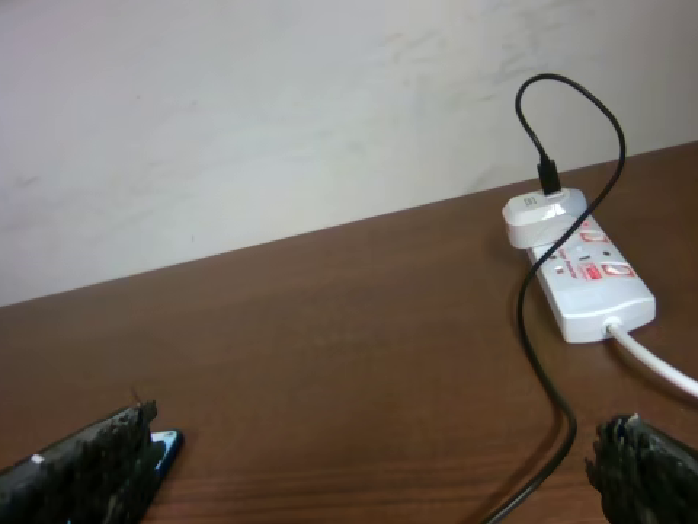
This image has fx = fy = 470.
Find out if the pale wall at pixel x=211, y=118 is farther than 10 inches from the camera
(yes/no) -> yes
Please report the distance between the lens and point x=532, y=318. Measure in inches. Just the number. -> 14.4
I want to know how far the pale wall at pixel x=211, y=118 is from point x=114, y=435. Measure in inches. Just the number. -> 22.4
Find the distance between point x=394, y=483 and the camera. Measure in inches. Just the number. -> 11.1
